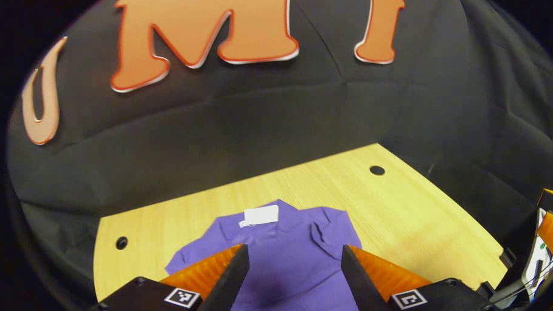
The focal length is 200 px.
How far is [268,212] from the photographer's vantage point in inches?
19.59

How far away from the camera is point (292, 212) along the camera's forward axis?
48.3cm

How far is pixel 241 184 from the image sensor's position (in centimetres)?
61.6

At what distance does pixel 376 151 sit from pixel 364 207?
13.74 inches

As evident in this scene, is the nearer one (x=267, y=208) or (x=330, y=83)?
(x=330, y=83)

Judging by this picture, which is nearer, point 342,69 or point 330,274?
point 330,274

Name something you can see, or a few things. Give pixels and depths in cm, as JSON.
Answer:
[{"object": "shirt", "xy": [296, 279], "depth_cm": 31.8}, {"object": "light wooden table", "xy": [430, 218], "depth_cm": 40.3}, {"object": "white tag", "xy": [261, 215], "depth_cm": 49.0}, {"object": "black cloth wall", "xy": [272, 114], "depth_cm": 45.5}]

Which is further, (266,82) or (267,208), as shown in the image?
(267,208)

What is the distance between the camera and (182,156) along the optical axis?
45.5 centimetres

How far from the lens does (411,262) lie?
0.991ft

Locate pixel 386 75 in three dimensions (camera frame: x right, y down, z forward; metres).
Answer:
(0.299, -0.268, 0.448)

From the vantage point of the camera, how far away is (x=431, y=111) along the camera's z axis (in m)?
0.619

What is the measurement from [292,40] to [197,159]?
0.389 meters

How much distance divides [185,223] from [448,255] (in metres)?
0.735

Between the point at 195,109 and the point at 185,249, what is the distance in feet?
1.241

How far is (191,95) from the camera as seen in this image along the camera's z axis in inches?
14.18

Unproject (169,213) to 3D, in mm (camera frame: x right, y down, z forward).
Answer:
(-339, 194, 516)

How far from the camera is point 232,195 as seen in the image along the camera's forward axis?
22.77 inches
